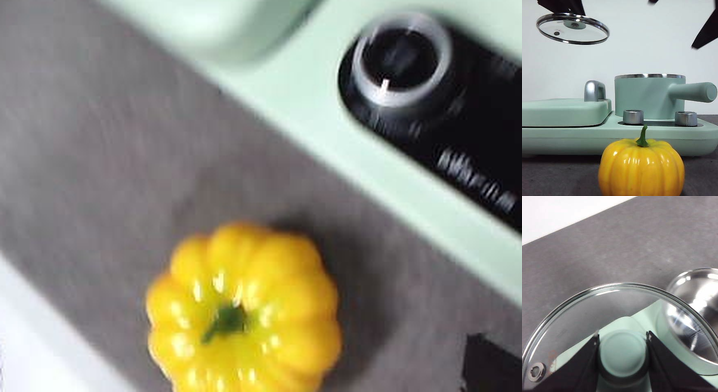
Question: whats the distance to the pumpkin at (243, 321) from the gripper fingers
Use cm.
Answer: 14.5 centimeters

